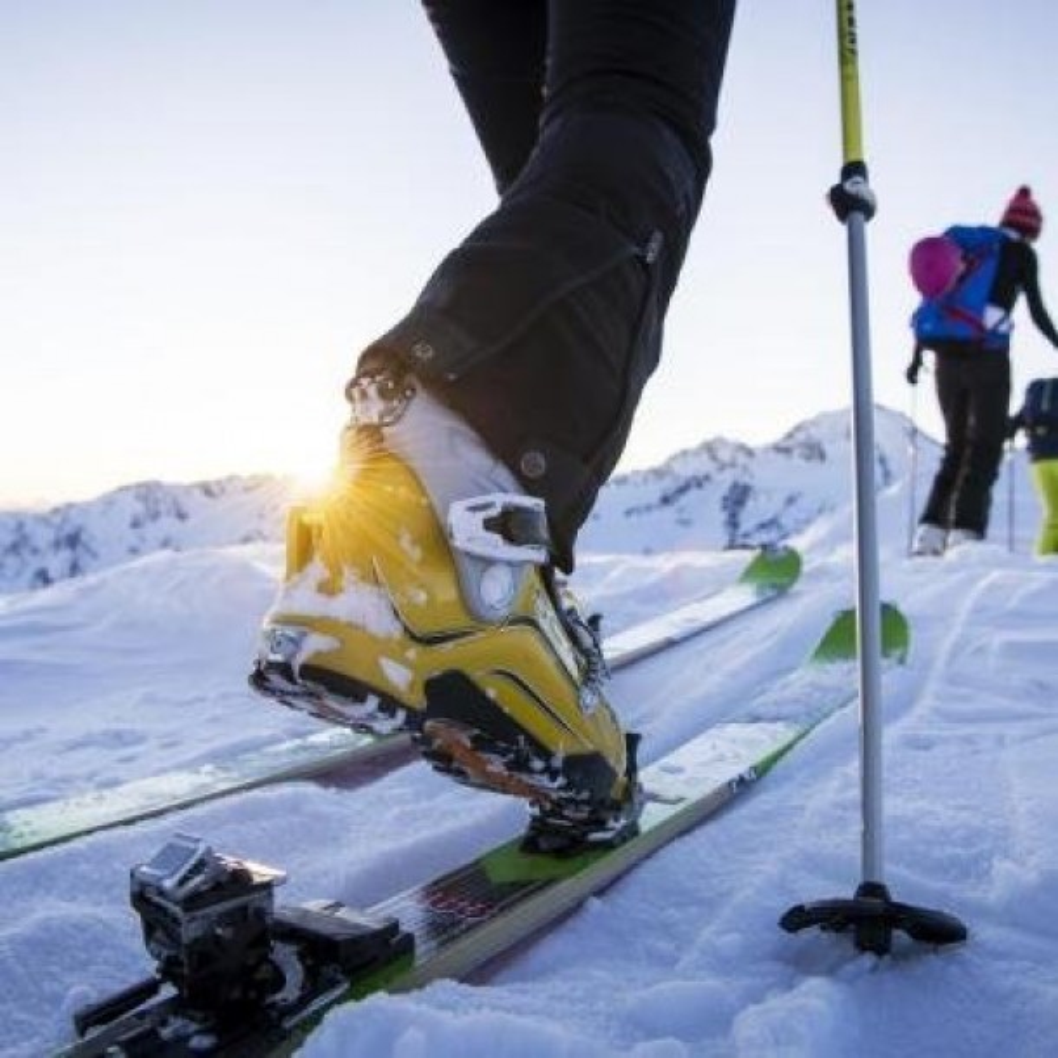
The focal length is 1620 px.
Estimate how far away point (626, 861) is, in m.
1.17
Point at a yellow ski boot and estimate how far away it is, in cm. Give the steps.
Position in the image: (448, 621)
Edges: (351, 385), (594, 840)
Span in the image = √((594 − 351)² + (840 − 385)²) = 516 px
Actual span ≈ 29.5 cm
Distance from the camera = focal length × actual span / span in the image = 1620 × 29.5 / 516 = 92.6 cm
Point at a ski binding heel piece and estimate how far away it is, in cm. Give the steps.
Position in the image: (233, 960)
Edges: (77, 1012), (396, 921)
Span in the image = √((396 − 77)² + (1012 − 921)²) = 332 px
Actual span ≈ 18.4 cm
Distance from the camera = focal length × actual span / span in the image = 1620 × 18.4 / 332 = 89.8 cm
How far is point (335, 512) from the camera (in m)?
0.92
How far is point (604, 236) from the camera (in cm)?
95.6
